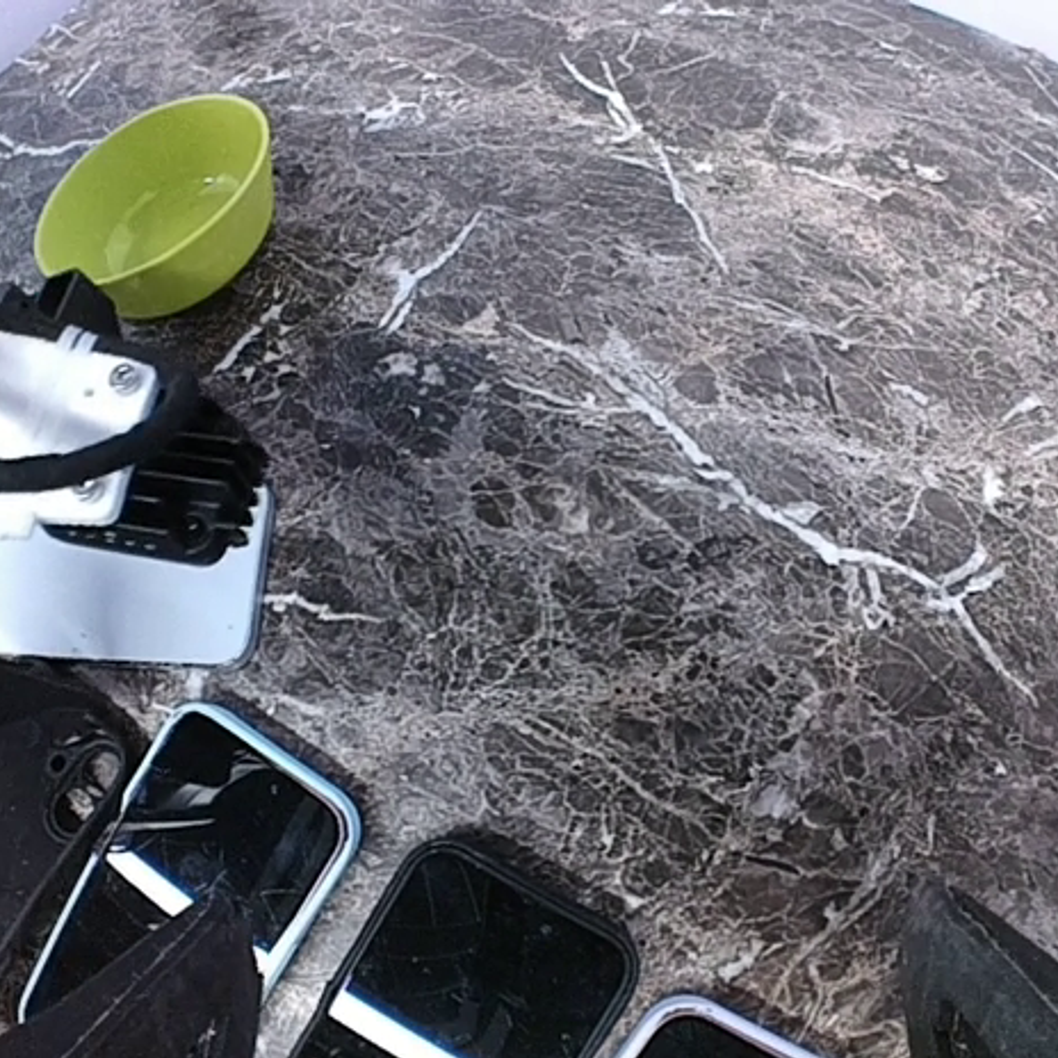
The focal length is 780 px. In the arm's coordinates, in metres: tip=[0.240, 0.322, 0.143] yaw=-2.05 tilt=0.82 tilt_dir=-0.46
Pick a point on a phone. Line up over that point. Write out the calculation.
Phone: at (226, 815)
Spot straight below the gripper: (594, 890)
Offset right in the image ≈ -0.113 m
Offset up in the image ≈ 0.017 m
Image right, in the arm's axes = (cos(yaw), sin(yaw)) = (cos(-2.05), sin(-2.05)) = (-0.461, -0.887)
Image up, in the arm's axes = (-sin(yaw), cos(yaw)) = (0.887, -0.461)
Move = offset right × image right + offset up × image up = -0.113 × (-0.461, -0.887) + 0.017 × (0.887, -0.461) = (0.067, 0.092) m
Target = tip + move = (0.240, 0.322) + (0.067, 0.092) = (0.307, 0.414) m
Distance to move = √(0.067² + 0.092²) = 0.114 m
Lined up already (within 0.02 m)? 0.114 ≥ 0.02, so no
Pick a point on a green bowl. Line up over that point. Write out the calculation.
Green bowl: at (160, 215)
Spot straight below the gripper: (594, 890)
Offset right in the image ≈ -0.199 m
Offset up in the image ≈ 0.272 m
Image right, in the arm's axes = (cos(yaw), sin(yaw)) = (cos(-2.05), sin(-2.05)) = (-0.461, -0.887)
Image up, in the arm's axes = (-sin(yaw), cos(yaw)) = (0.887, -0.461)
Move = offset right × image right + offset up × image up = -0.199 × (-0.461, -0.887) + 0.272 × (0.887, -0.461) = (0.333, 0.051) m
Target = tip + move = (0.240, 0.322) + (0.333, 0.051) = (0.573, 0.373) m
Distance to move = √(0.333² + 0.051²) = 0.337 m
Lined up already (within 0.02 m)? 0.337 ≥ 0.02, so no
